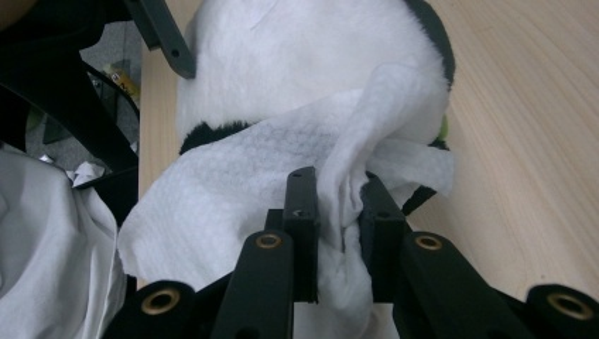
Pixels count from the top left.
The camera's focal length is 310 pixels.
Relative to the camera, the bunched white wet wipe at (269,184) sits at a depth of 13 cm.
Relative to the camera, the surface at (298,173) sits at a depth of 11 cm.
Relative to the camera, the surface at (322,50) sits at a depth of 14 cm.
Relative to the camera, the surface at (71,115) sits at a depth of 42 cm.
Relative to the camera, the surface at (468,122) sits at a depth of 24 cm.
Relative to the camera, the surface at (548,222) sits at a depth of 20 cm.
